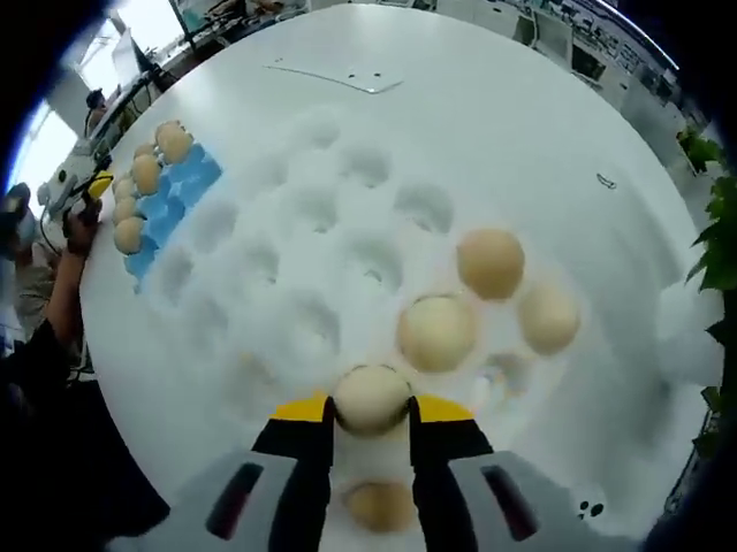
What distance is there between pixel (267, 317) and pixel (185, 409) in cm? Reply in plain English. Around 14.0 centimeters, point to point.
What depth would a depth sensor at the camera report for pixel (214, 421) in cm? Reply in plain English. Maybe 14.3 centimeters.
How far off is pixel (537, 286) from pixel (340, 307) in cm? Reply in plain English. 11.7 centimeters
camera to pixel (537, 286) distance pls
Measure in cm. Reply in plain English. About 12.2 centimeters from the camera.
